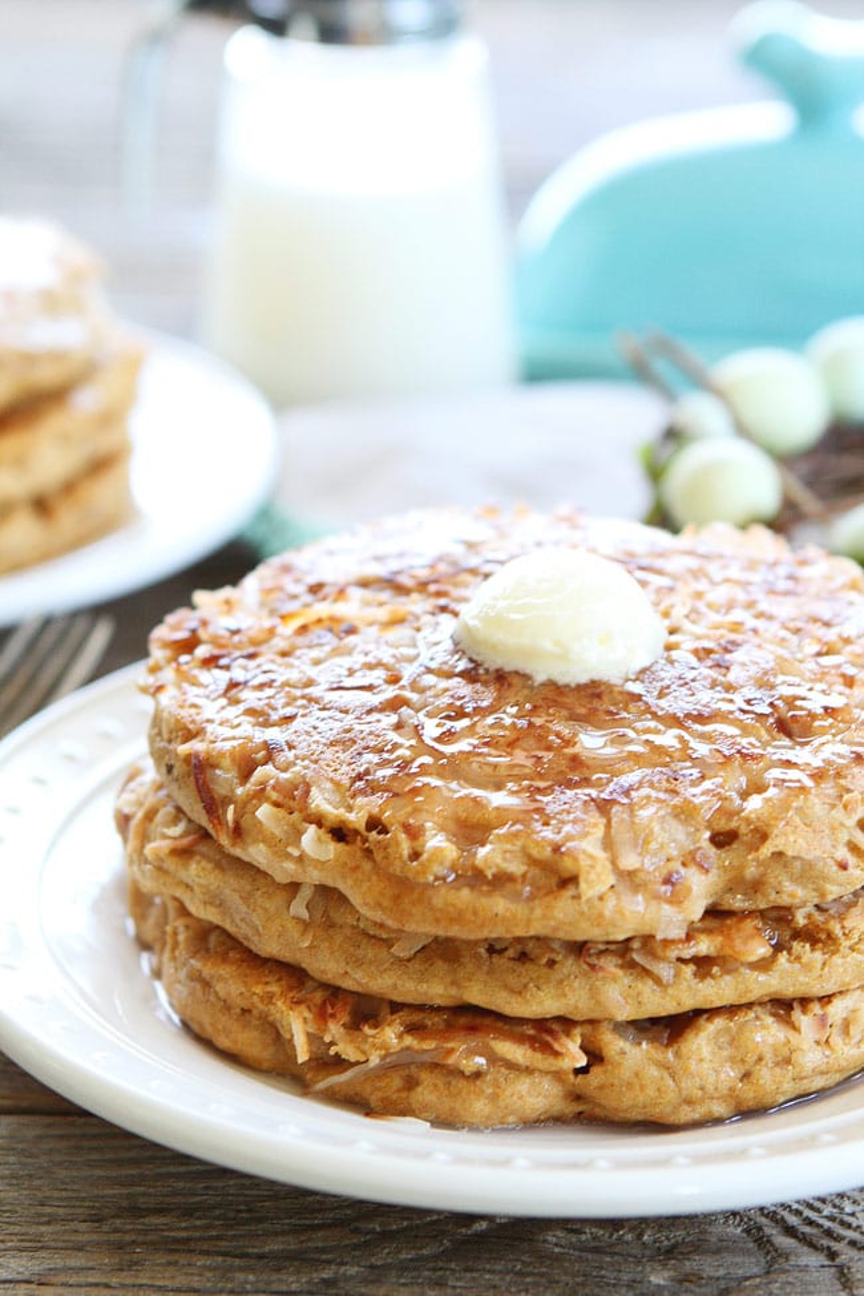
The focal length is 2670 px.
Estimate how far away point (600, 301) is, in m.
0.74
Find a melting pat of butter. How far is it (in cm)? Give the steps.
Location: (562, 618)
Opposite edges: (461, 613), (663, 626)
Apparent size = sqrt((663 - 461)**2 + (626 - 613)**2) = 202 px
Real size ~ 3.2 cm
Depth = focal length * real size / apparent size = 2670 * 3.2 / 202 = 42.3 cm
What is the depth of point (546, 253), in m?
0.74
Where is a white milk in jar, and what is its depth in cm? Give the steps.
Location: (358, 221)
Opposite edges: (344, 45), (371, 396)
Apparent size = sqrt((371 - 344)**2 + (396 - 45)**2) = 352 px
Real size ~ 9.4 cm
Depth = focal length * real size / apparent size = 2670 * 9.4 / 352 = 71.3 cm
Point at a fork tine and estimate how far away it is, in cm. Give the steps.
Location: (84, 658)
Opposite edges: (45, 703), (112, 617)
Apparent size = sqrt((112 - 45)**2 + (703 - 617)**2) = 109 px
Real size ~ 2.3 cm
Depth = focal length * real size / apparent size = 2670 * 2.3 / 109 = 56.3 cm
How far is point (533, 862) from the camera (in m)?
0.39
